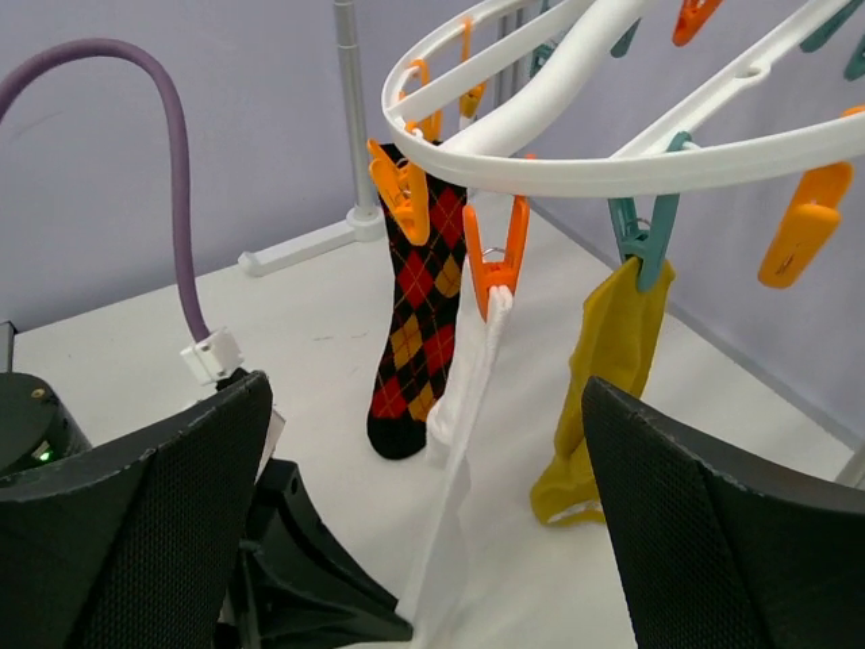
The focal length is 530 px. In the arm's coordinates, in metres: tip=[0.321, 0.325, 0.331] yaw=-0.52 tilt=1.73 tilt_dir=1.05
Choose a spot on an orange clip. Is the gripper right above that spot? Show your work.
Orange clip: at (400, 185)
Spot straight below the gripper: below the image
Error right in the image ≈ -0.020 m
Error up in the image ≈ 0.189 m
Image right, in the arm's axes = (cos(yaw), sin(yaw)) = (cos(-0.52), sin(-0.52)) = (0.868, -0.497)
Image up, in the arm's axes = (-sin(yaw), cos(yaw)) = (0.497, 0.868)
Move = error right · image right + error up · image up = -0.020 · (0.868, -0.497) + 0.189 · (0.497, 0.868) = (0.077, 0.174) m
New position = tip + move = (0.321, 0.325) + (0.077, 0.174) = (0.398, 0.499) m
Length of the move = √(0.077² + 0.174²) = 0.190 m
Lined up (within 0.02 m)? 0.190 ≥ 0.02, so no
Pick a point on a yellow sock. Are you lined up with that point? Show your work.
Yellow sock: at (623, 318)
Spot straight below the gripper: below the image
Error right in the image ≈ 0.096 m
Error up in the image ≈ 0.101 m
Image right, in the arm's axes = (cos(yaw), sin(yaw)) = (cos(-0.52), sin(-0.52)) = (0.868, -0.497)
Image up, in the arm's axes = (-sin(yaw), cos(yaw)) = (0.497, 0.868)
Move = error right · image right + error up · image up = 0.096 · (0.868, -0.497) + 0.101 · (0.497, 0.868) = (0.134, 0.040) m
New position = tip + move = (0.321, 0.325) + (0.134, 0.040) = (0.455, 0.365) m
Length of the move = √(0.134² + 0.040²) = 0.140 m
Lined up (within 0.02 m)? 0.140 ≥ 0.02, so no
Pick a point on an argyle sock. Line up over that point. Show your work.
Argyle sock: at (427, 271)
Spot straight below the gripper: below the image
Error right in the image ≈ -0.008 m
Error up in the image ≈ 0.279 m
Image right, in the arm's axes = (cos(yaw), sin(yaw)) = (cos(-0.52), sin(-0.52)) = (0.868, -0.497)
Image up, in the arm's axes = (-sin(yaw), cos(yaw)) = (0.497, 0.868)
Move = error right · image right + error up · image up = -0.008 · (0.868, -0.497) + 0.279 · (0.497, 0.868) = (0.132, 0.246) m
New position = tip + move = (0.321, 0.325) + (0.132, 0.246) = (0.453, 0.571) m
Length of the move = √(0.132² + 0.246²) = 0.279 m
Already lined up (within 0.02 m)? 0.279 ≥ 0.02, so no
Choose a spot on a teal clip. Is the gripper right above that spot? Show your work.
Teal clip: at (646, 244)
Spot straight below the gripper: below the image
Error right in the image ≈ 0.095 m
Error up in the image ≈ 0.099 m
Image right, in the arm's axes = (cos(yaw), sin(yaw)) = (cos(-0.52), sin(-0.52)) = (0.868, -0.497)
Image up, in the arm's axes = (-sin(yaw), cos(yaw)) = (0.497, 0.868)
Move = error right · image right + error up · image up = 0.095 · (0.868, -0.497) + 0.099 · (0.497, 0.868) = (0.132, 0.039) m
New position = tip + move = (0.321, 0.325) + (0.132, 0.039) = (0.453, 0.364) m
Length of the move = √(0.132² + 0.039²) = 0.138 m
Lined up (within 0.02 m)? 0.138 ≥ 0.02, so no
